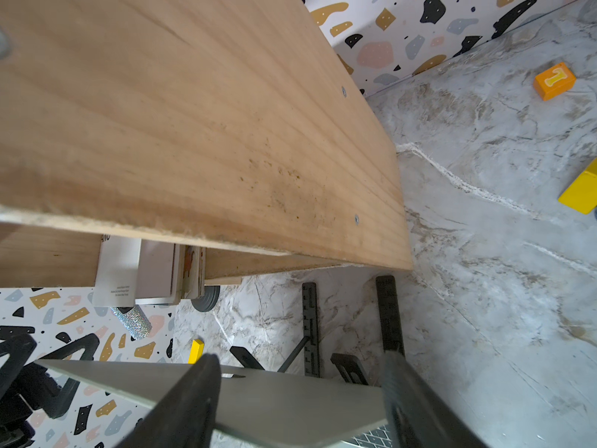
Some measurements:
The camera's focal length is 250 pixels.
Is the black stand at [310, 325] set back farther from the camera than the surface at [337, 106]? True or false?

true

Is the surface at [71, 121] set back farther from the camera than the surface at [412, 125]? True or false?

false

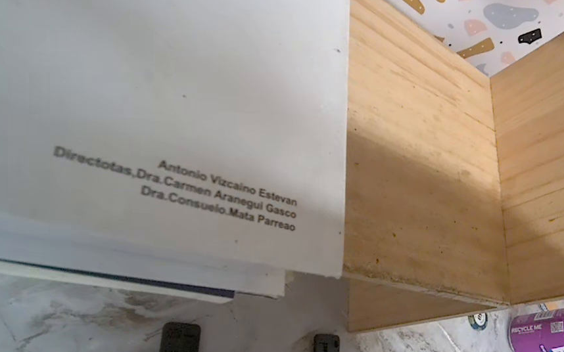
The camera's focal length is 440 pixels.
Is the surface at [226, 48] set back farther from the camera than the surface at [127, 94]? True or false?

true

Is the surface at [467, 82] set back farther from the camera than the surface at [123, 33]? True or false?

true

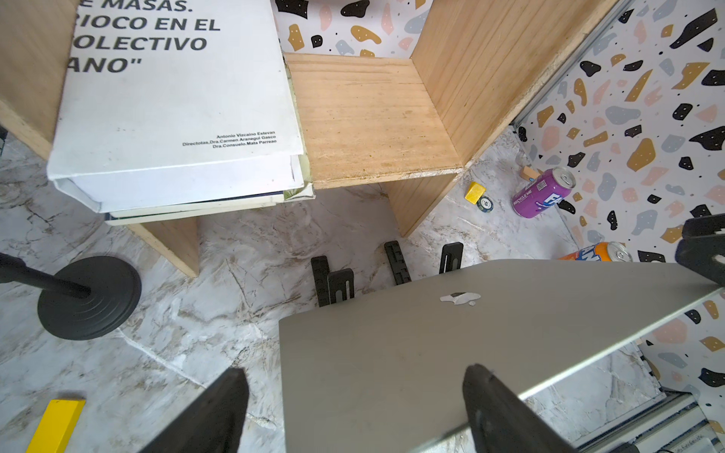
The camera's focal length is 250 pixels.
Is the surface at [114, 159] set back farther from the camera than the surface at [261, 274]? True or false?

false

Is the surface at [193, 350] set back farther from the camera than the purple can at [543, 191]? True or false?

false

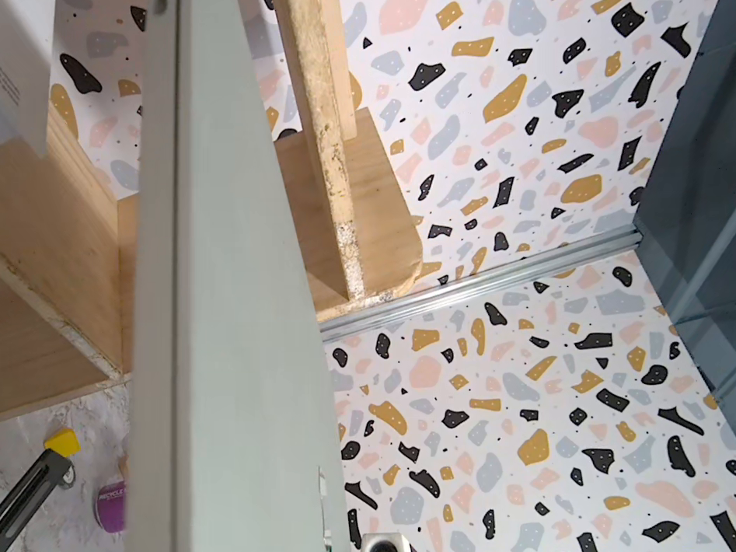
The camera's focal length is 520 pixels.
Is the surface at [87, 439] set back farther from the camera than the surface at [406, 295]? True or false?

false

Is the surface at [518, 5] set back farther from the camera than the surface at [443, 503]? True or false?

false

